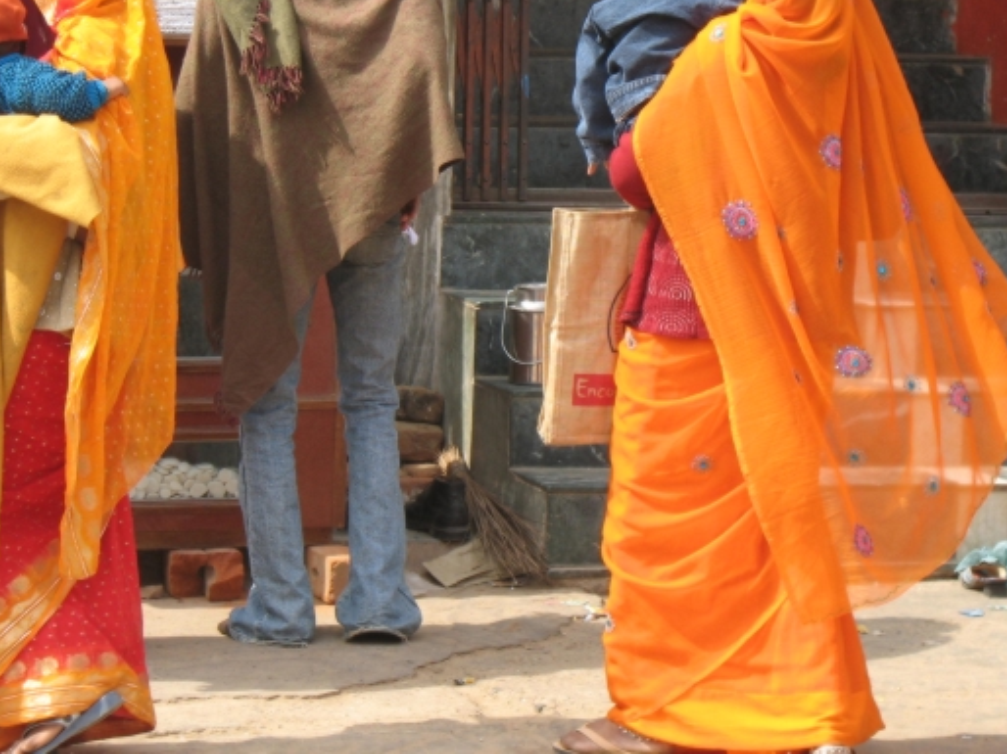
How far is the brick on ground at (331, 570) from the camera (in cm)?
1172.7
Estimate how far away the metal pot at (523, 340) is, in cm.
1288.3
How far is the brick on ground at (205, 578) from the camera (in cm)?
1181.2
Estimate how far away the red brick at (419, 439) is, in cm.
1381.2
